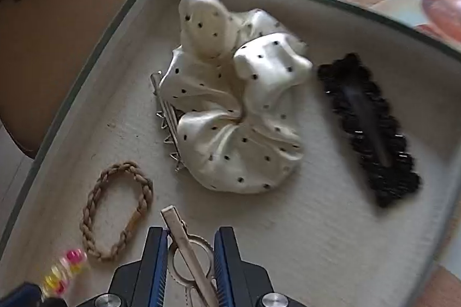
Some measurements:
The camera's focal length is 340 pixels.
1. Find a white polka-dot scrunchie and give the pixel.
[236, 114]
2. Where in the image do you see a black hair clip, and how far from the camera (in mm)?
[367, 131], 148 millimeters
